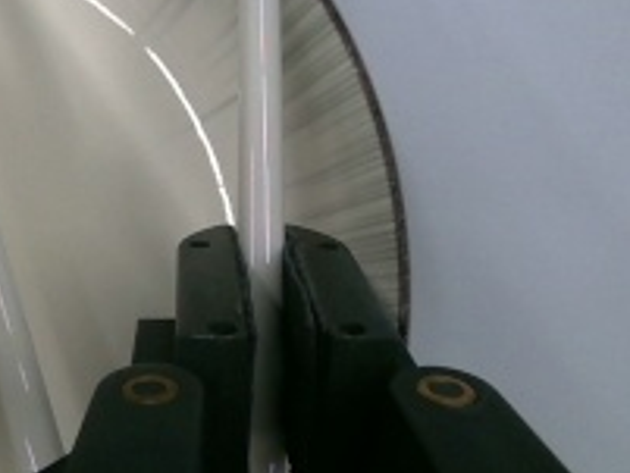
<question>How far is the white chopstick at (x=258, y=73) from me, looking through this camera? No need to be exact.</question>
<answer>11cm.</answer>
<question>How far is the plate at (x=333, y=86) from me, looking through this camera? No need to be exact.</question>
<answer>12cm.</answer>
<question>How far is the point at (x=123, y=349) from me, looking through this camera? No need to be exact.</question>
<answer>12cm.</answer>
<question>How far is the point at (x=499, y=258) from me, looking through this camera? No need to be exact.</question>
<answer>16cm.</answer>
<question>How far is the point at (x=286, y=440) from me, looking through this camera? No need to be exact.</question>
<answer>9cm.</answer>
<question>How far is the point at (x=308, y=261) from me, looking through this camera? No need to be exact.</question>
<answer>9cm.</answer>
